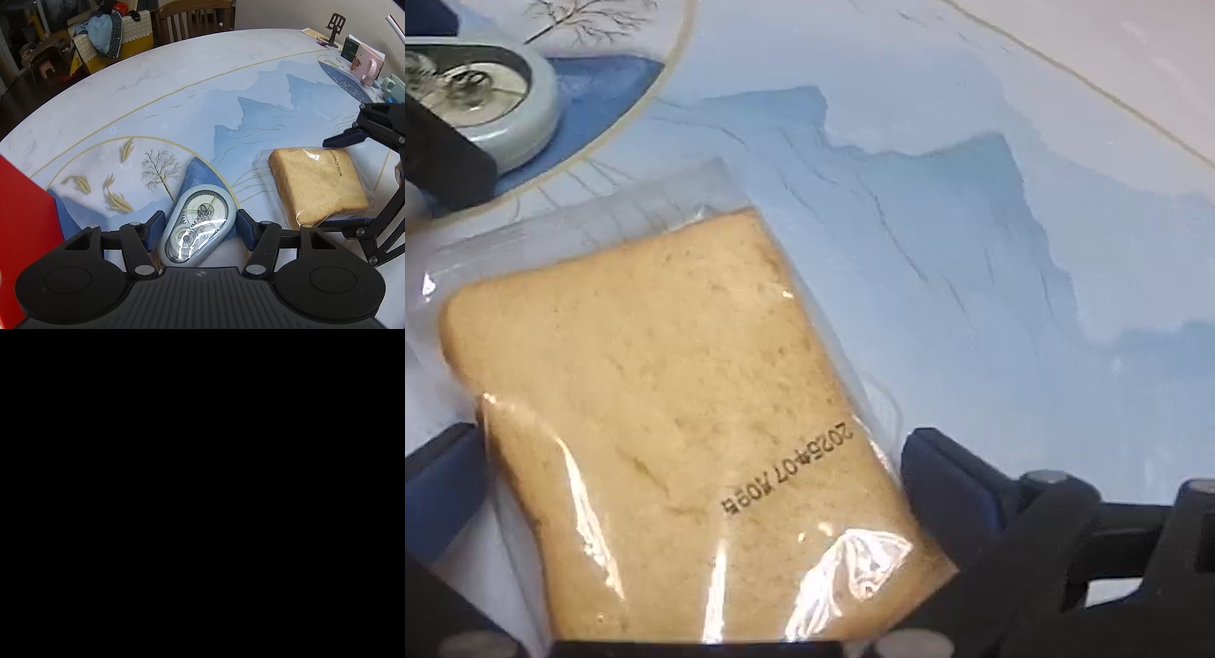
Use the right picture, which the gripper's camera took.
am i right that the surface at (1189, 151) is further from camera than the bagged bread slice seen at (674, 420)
Yep

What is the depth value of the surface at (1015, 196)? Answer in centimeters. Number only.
23.9

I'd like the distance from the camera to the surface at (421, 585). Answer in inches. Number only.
2.5

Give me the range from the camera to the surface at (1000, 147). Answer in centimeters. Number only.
25.1

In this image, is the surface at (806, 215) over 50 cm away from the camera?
Nope

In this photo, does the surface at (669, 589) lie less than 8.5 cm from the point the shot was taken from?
Nope

